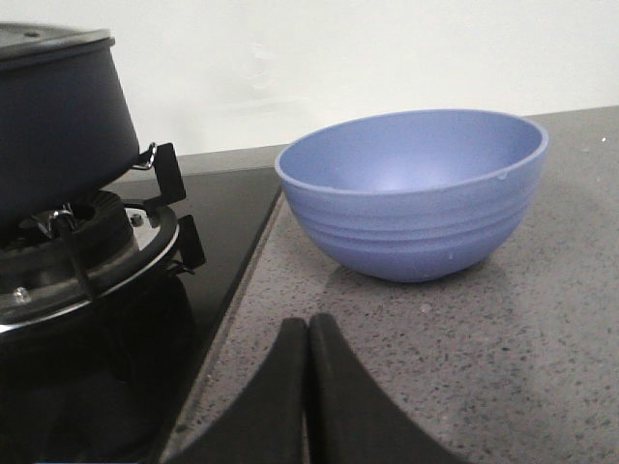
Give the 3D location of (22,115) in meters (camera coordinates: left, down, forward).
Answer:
(0.159, -0.058, 0.261)

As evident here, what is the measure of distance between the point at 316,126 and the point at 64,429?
1.477ft

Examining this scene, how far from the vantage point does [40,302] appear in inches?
11.29

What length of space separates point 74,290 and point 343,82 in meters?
0.387

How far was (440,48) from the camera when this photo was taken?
0.546 metres

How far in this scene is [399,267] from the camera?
23.7 centimetres

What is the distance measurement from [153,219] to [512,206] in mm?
278

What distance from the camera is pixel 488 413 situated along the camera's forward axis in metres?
0.186

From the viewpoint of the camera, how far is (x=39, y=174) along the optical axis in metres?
0.274

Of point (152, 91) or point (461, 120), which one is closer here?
point (461, 120)

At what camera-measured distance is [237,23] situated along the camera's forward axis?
0.542 meters

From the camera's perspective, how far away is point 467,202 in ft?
0.687

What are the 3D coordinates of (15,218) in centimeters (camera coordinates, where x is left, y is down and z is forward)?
(17.5, -0.2, 28.1)

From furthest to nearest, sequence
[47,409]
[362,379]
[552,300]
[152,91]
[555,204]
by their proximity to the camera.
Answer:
[152,91]
[555,204]
[552,300]
[47,409]
[362,379]

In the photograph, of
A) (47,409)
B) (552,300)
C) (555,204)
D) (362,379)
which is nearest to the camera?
(362,379)

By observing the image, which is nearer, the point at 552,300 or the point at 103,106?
the point at 552,300

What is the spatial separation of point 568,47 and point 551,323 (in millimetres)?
436

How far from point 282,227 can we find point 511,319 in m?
0.187

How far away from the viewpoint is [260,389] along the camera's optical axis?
8.1 cm

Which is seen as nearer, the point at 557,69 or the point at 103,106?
the point at 103,106

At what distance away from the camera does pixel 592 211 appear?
1.048 ft

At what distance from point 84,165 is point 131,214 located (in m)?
0.116

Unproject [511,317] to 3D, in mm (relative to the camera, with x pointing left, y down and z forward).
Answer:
(-98, 47, 235)
